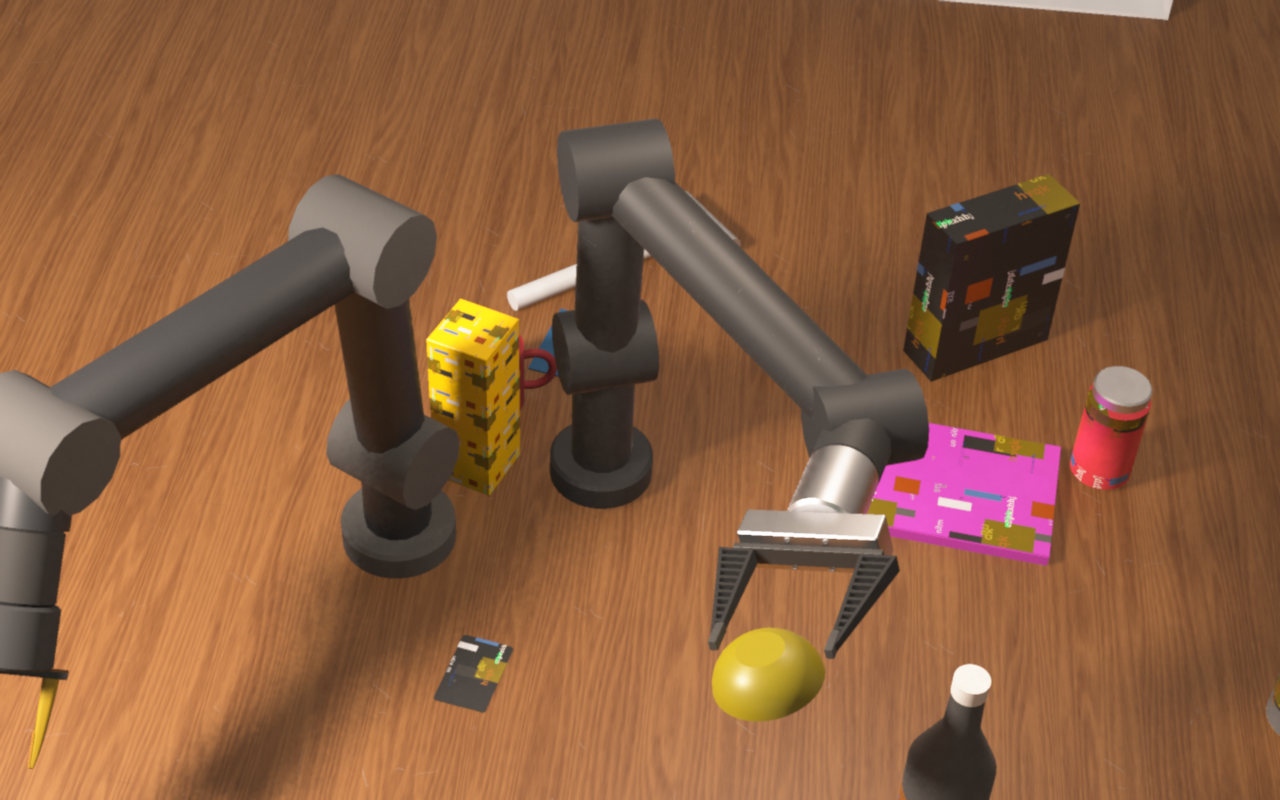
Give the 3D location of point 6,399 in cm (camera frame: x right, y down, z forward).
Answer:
(-52.0, 0.0, 165.5)

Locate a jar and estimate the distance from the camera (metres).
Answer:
(1111, 428), 2.138 metres

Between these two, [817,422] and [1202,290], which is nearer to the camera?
[817,422]

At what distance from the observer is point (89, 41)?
9.025 ft

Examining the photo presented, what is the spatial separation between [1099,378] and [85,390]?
105.9 cm

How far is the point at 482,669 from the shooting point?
2.00 m

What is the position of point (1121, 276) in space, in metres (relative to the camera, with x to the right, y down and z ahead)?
(0.591, -0.151, 2.471)

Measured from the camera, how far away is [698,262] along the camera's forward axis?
6.030 feet

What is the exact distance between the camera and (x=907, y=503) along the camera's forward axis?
2165mm

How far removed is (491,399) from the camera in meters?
2.08

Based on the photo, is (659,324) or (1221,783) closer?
(1221,783)

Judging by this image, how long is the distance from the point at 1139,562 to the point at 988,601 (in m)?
0.18

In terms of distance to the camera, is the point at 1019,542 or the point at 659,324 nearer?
the point at 1019,542

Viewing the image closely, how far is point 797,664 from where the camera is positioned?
158.7 centimetres

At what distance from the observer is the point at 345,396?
2272 millimetres

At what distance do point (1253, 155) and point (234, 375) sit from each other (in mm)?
1355

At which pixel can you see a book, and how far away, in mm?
[974,495], 2177 mm

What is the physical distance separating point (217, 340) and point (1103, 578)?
0.97 m

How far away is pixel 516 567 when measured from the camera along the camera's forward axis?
209.9cm
